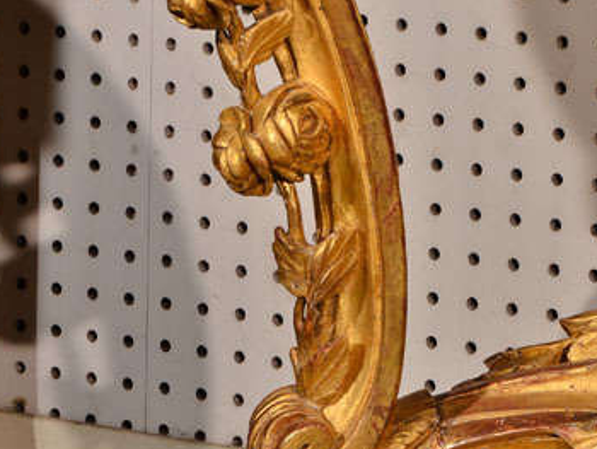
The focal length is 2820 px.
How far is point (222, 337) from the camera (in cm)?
166.9
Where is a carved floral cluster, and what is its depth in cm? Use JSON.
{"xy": [270, 130], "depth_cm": 123.1}
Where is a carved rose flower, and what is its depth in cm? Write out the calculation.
Location: (275, 140)
Endpoints: (220, 173), (330, 106)
Apparent span = sqrt((330 - 220)^2 + (173 - 106)^2) = 129 px
Actual span: about 5.6 cm
Depth = focal length * actual span / apparent span = 2820 * 5.6 / 129 = 122.4 cm
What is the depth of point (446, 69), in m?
1.574
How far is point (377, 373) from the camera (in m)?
1.269
